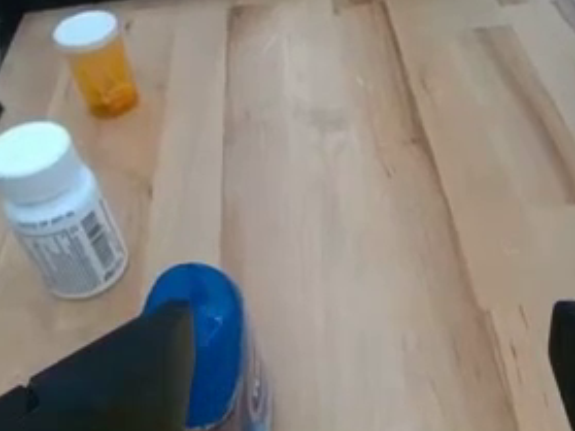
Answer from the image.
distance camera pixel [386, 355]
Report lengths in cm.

About 33.5 centimetres

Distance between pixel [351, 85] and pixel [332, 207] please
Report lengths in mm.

About 126 millimetres

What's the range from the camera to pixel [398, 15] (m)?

About 0.556 metres

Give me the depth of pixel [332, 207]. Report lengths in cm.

About 41.1 centimetres

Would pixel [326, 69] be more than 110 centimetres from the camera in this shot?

No

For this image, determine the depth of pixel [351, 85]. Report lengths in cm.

About 49.5 centimetres

